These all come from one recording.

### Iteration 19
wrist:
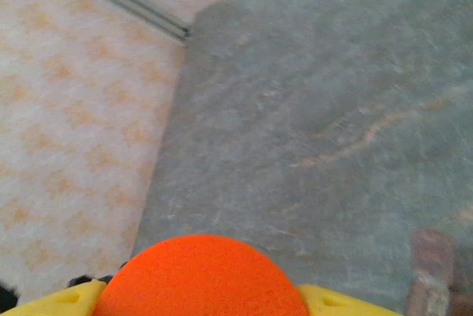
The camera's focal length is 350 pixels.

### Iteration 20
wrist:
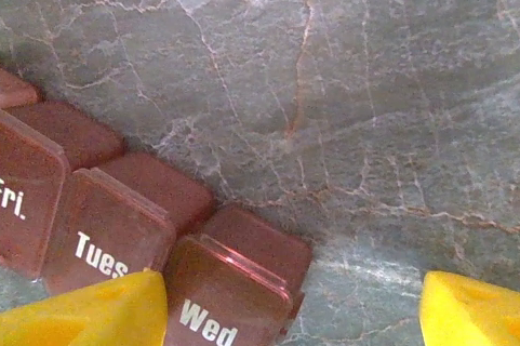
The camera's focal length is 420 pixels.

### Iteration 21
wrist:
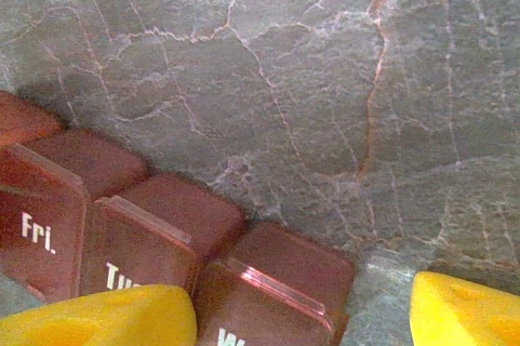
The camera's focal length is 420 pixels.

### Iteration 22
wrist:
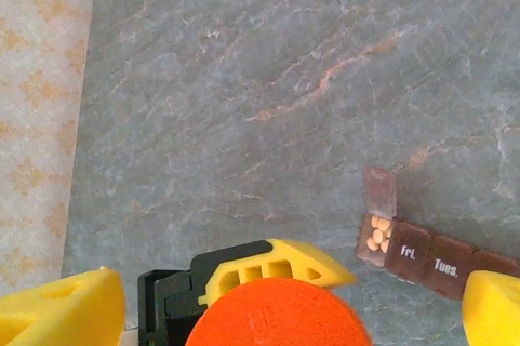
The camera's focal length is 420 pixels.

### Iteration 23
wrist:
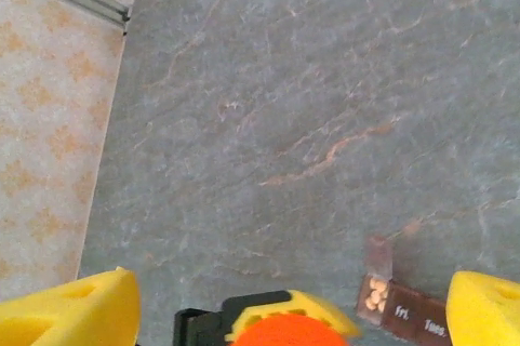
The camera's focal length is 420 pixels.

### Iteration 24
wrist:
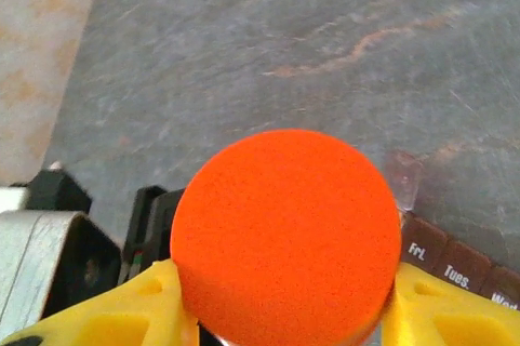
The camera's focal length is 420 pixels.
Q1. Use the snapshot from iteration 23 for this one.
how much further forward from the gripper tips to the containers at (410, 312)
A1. Around 17.6cm.

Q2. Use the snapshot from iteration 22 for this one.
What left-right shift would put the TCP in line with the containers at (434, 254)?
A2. Right 9.9cm.

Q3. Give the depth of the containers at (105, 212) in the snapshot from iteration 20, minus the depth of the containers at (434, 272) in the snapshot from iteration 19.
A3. -15.5cm.

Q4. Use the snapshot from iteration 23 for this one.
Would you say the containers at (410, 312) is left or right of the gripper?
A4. Right.

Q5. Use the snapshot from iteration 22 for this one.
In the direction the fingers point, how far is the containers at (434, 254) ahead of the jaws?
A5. Around 16.0cm.

